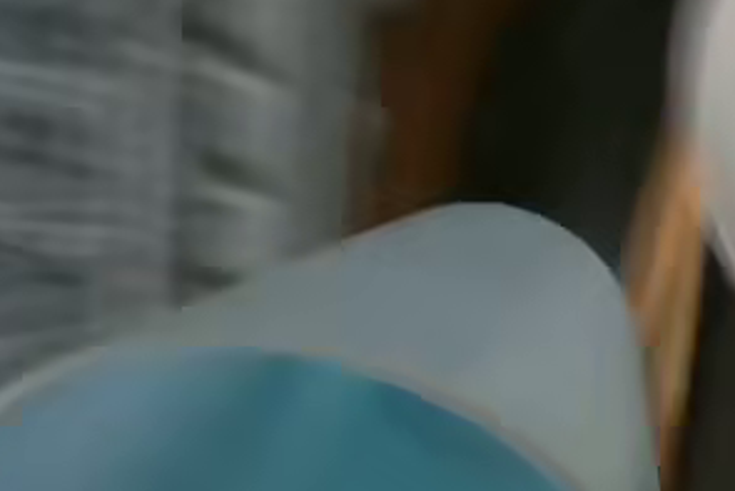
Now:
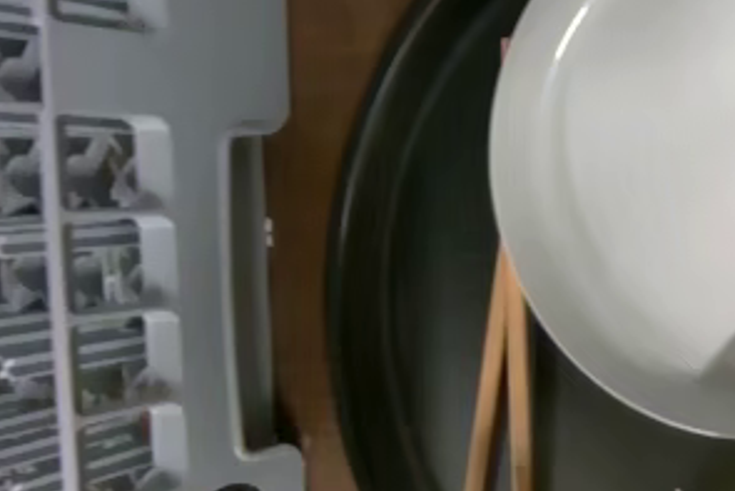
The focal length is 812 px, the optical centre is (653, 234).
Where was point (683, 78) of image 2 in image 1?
out of view
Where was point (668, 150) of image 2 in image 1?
out of view
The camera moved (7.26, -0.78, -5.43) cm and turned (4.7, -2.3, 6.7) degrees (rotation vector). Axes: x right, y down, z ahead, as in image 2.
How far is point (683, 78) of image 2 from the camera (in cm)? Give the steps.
Match in image 1: out of view, so can't triangulate
Estimated depth: about 28.9 cm
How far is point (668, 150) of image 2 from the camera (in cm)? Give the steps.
Match in image 1: out of view, so can't triangulate
Estimated depth: about 29.3 cm
